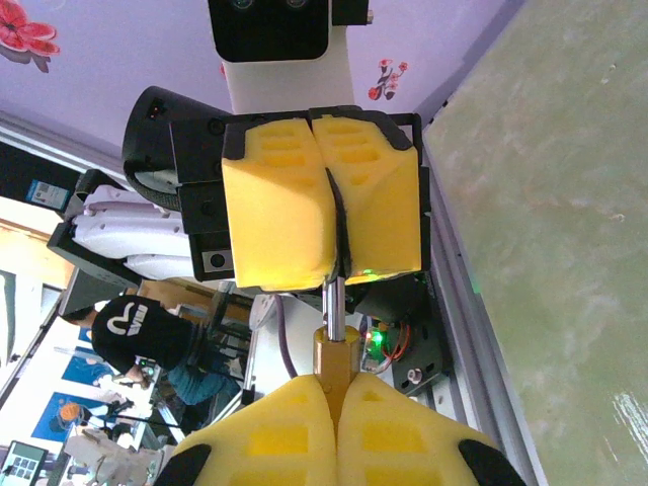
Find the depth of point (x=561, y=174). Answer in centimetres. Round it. 30 centimetres
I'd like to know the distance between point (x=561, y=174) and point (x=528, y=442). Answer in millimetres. 196 millimetres
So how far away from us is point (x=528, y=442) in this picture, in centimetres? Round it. 25 centimetres
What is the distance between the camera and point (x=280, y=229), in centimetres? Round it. 9 centimetres
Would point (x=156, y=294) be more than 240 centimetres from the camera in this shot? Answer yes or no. yes
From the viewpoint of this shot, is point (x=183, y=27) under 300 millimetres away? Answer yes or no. no
